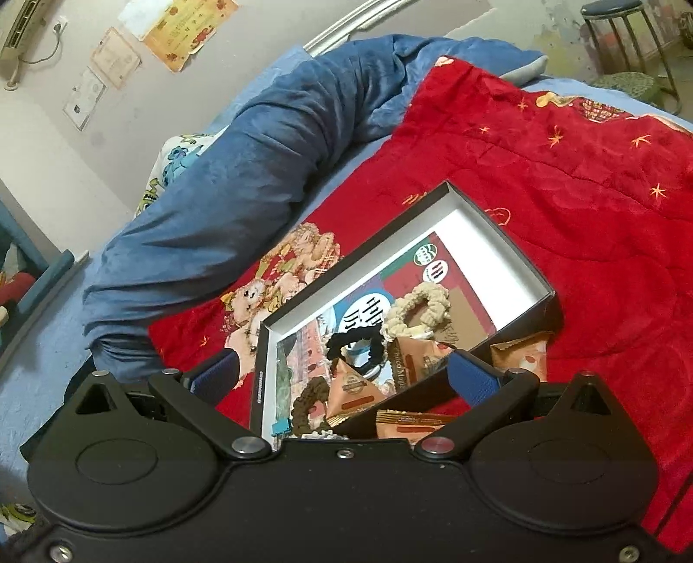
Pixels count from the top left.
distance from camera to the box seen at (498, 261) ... 277 mm
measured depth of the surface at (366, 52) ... 684 mm
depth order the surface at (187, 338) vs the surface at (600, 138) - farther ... The surface at (187, 338)
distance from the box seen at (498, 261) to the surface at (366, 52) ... 694 mm
